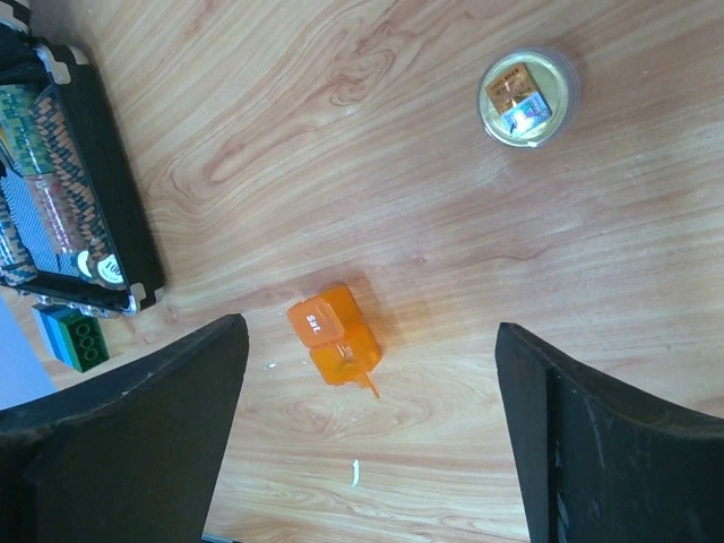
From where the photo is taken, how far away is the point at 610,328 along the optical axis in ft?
0.719

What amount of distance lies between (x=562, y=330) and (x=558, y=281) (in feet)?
0.087

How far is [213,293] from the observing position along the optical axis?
39.8cm

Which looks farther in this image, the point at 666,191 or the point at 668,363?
the point at 668,363

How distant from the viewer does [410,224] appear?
262 mm

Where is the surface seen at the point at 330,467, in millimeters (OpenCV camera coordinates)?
(-25, 159, 397)

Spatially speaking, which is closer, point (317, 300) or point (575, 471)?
point (575, 471)

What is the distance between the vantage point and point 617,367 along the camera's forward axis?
224 millimetres

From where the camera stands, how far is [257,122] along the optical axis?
30.0 cm

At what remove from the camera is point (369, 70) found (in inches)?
9.53

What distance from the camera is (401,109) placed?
0.240 meters

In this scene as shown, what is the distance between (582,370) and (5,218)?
575mm

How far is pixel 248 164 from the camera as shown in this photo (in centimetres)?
31.8

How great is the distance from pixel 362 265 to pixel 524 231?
0.103m

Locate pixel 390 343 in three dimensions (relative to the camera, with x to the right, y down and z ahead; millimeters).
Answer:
(19, 45, 304)

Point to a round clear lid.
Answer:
(526, 96)

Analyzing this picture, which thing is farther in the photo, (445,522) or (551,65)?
(445,522)

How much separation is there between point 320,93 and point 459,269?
12.2 cm
